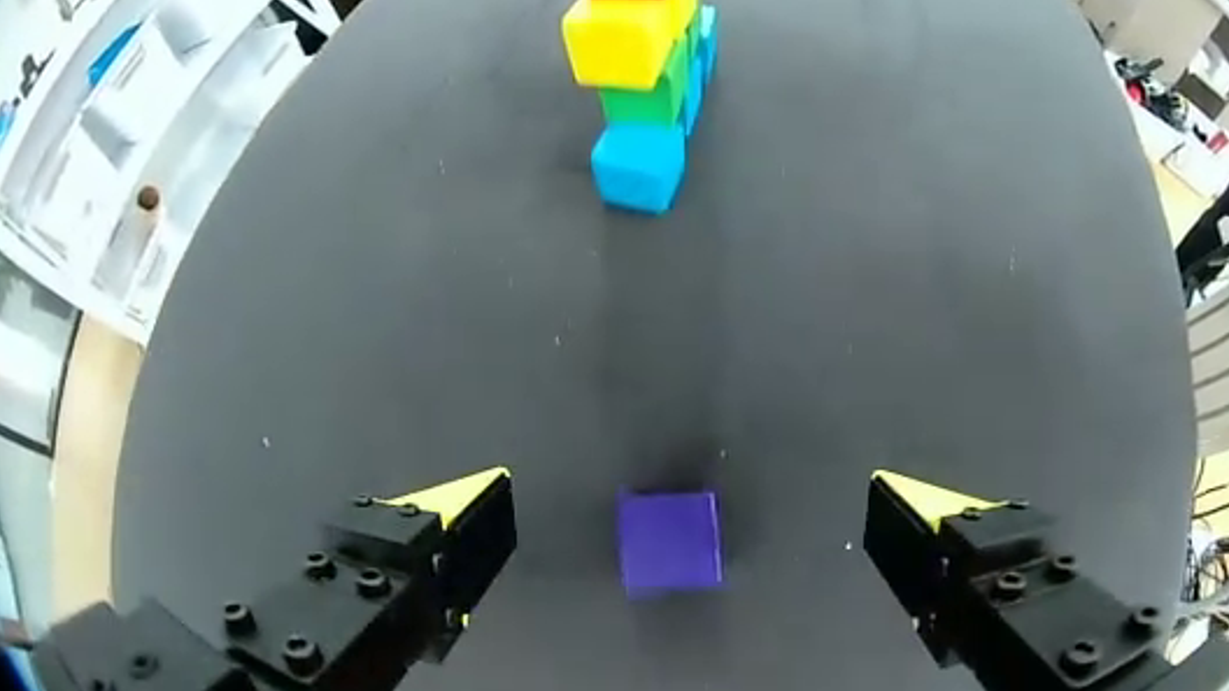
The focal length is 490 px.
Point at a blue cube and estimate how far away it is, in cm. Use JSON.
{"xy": [636, 159], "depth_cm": 19.0}
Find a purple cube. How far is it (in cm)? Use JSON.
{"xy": [669, 531], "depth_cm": 13.4}
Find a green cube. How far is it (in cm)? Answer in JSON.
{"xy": [652, 108], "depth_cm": 18.6}
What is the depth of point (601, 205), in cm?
21.6
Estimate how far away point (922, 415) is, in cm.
17.6
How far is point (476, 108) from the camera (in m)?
0.247
